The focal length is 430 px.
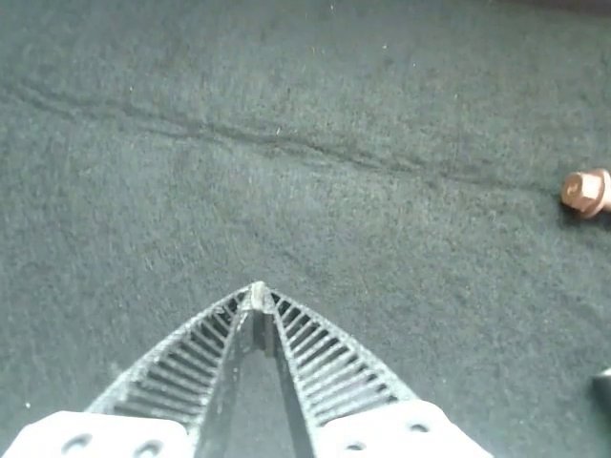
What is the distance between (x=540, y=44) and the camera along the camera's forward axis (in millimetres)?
227

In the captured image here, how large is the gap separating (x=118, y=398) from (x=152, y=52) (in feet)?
0.575

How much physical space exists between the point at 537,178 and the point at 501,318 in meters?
0.068

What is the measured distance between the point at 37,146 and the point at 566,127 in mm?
240

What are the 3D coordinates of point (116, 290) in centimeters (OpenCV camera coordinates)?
(-6.8, 2.6, 16.4)

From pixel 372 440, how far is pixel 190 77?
0.179m

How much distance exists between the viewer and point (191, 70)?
0.676ft

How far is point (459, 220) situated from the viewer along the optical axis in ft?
0.607

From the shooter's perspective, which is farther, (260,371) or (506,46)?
(506,46)

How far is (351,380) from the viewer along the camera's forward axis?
90mm

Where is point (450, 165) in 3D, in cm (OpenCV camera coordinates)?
(6.9, -2.5, 19.5)

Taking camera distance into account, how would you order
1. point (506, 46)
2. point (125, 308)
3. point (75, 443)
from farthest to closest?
point (506, 46) → point (125, 308) → point (75, 443)

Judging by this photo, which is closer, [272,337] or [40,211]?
[272,337]

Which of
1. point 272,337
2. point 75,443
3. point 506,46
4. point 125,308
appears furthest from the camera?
point 506,46

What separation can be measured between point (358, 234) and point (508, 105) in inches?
4.05

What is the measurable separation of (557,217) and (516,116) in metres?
0.052

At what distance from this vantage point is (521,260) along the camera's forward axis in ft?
0.590

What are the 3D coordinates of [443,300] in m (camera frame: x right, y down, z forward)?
(0.057, 0.031, 0.171)

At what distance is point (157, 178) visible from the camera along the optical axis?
0.602 ft

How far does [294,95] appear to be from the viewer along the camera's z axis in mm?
205

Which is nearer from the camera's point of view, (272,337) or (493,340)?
(272,337)

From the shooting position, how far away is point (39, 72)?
7.89 inches

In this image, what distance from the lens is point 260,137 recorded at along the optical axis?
0.194 meters
